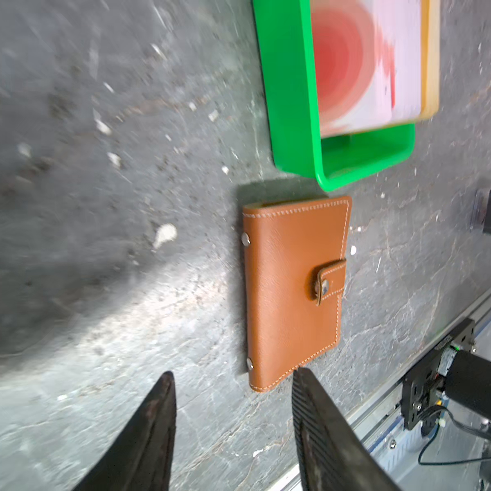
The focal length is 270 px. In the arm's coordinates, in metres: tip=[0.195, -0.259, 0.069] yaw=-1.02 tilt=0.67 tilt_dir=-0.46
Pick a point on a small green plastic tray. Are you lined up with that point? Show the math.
Small green plastic tray: pixel (296, 115)
Spot straight below the gripper: (170, 325)
Offset right in the image ≈ 0.053 m
Offset up in the image ≈ 0.098 m
Image right, in the arm's axes = (cos(yaw), sin(yaw)) = (cos(-1.02), sin(-1.02)) = (0.523, -0.852)
Image up, in the arm's axes = (-sin(yaw), cos(yaw)) = (0.852, 0.523)
Move = offset right × image right + offset up × image up = 0.053 × (0.523, -0.852) + 0.098 × (0.852, 0.523) = (0.111, 0.006) m
Target = tip + move = (0.195, -0.259) + (0.111, 0.006) = (0.306, -0.253) m
Distance to move = √(0.111² + 0.006²) = 0.111 m
Lined up (within 0.02 m)? 0.111 ≥ 0.02, so no
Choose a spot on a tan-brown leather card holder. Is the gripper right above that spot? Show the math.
Tan-brown leather card holder: pixel (293, 234)
Spot straight below the gripper: (170, 325)
Offset right in the image ≈ 0.066 m
Offset up in the image ≈ 0.042 m
Image right, in the arm's axes = (cos(yaw), sin(yaw)) = (cos(-1.02), sin(-1.02)) = (0.523, -0.852)
Image up, in the arm's axes = (-sin(yaw), cos(yaw)) = (0.852, 0.523)
Move = offset right × image right + offset up × image up = 0.066 × (0.523, -0.852) + 0.042 × (0.852, 0.523) = (0.070, -0.034) m
Target = tip + move = (0.195, -0.259) + (0.070, -0.034) = (0.265, -0.293) m
Distance to move = √(0.070² + (-0.034)²) = 0.078 m
Lined up (within 0.02 m)? 0.078 ≥ 0.02, so no
